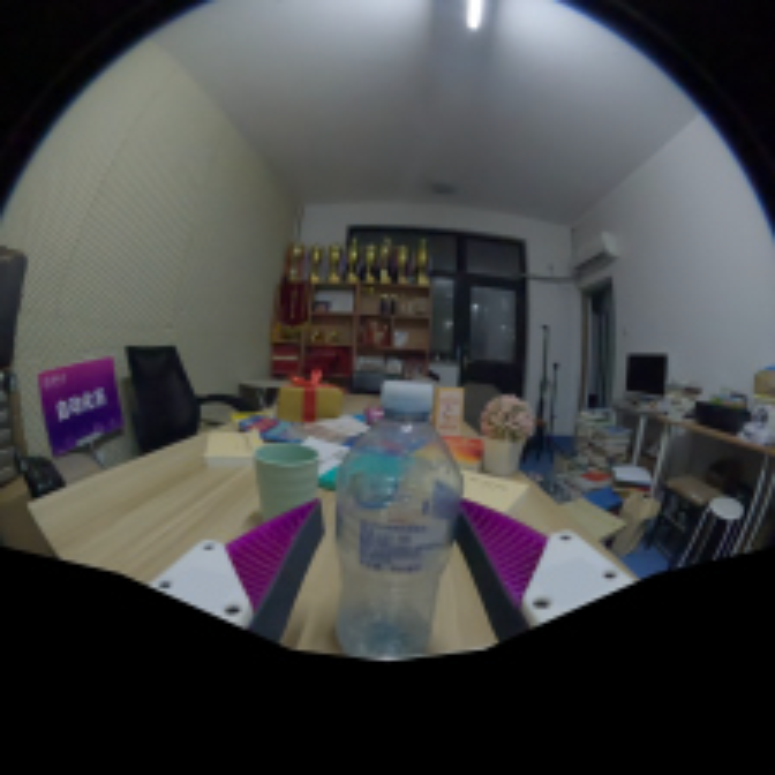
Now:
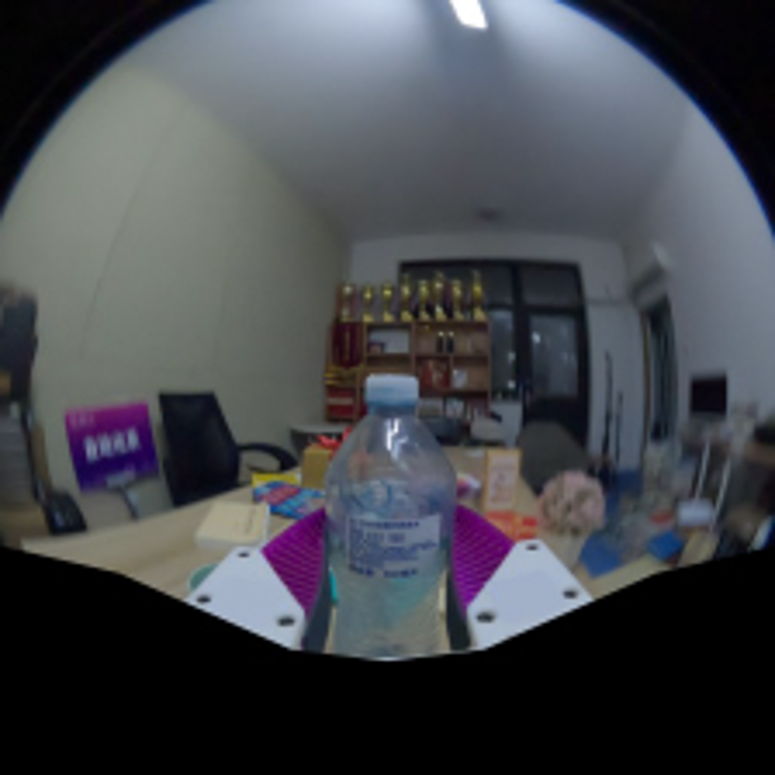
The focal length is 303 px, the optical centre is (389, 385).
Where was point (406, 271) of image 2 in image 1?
[354, 235]
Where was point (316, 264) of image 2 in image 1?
[270, 224]
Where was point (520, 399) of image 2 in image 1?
[458, 362]
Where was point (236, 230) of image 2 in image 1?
[202, 189]
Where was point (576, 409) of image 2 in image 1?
[511, 375]
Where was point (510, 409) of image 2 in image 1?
[447, 370]
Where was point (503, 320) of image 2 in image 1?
[444, 287]
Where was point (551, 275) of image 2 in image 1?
[496, 249]
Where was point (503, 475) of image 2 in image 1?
[450, 407]
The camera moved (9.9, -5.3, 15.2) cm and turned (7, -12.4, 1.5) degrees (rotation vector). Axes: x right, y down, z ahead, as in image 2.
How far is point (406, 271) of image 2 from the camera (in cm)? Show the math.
In image 1: (354, 235)
Lens distortion: too large to triangulate
Depth by eye ≈ 366.1 cm
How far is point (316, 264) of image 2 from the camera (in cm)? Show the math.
In image 1: (270, 224)
Lens distortion: too large to triangulate
Depth by eye ≈ 313.4 cm
